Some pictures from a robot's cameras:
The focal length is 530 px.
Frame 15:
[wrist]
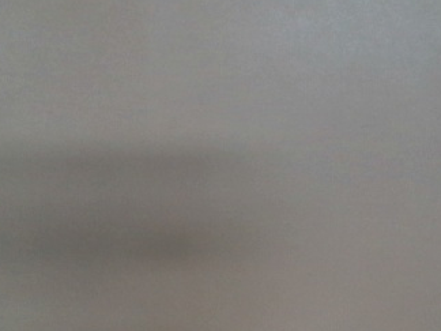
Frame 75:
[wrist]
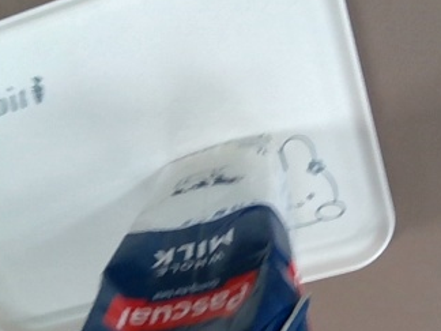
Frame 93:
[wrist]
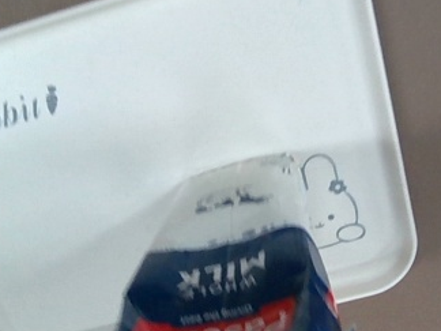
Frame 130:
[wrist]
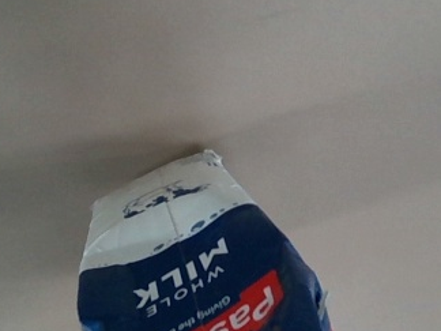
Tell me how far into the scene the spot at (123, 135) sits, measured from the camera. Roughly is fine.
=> approximately 295 millimetres
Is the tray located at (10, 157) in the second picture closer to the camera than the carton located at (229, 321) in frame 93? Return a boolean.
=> false
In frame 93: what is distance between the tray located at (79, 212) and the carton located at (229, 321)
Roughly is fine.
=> approximately 187 millimetres
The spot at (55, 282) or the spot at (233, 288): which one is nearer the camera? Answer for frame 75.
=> the spot at (233, 288)
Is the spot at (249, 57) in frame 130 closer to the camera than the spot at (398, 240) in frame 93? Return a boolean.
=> true
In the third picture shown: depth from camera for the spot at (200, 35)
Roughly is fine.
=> approximately 303 millimetres
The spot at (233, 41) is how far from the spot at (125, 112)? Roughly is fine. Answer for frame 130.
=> approximately 69 millimetres
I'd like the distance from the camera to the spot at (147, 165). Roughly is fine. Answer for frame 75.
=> approximately 345 millimetres
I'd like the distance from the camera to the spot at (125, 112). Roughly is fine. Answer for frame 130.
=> approximately 289 millimetres
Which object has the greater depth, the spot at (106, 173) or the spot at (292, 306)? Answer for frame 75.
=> the spot at (106, 173)
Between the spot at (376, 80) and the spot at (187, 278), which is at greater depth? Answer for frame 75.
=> the spot at (376, 80)
